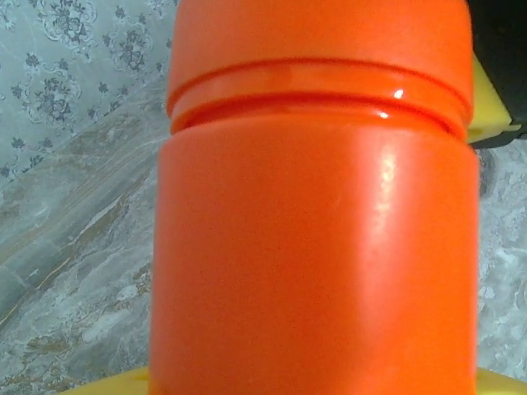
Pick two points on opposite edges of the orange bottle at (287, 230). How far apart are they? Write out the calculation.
Actual span ≈ 4.9 cm
Edges: (156, 228), (476, 234)
Apparent span = √((476 - 156)² + (234 - 228)²) = 320 px
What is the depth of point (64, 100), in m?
0.435
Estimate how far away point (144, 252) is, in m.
0.354
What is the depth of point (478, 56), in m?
0.108
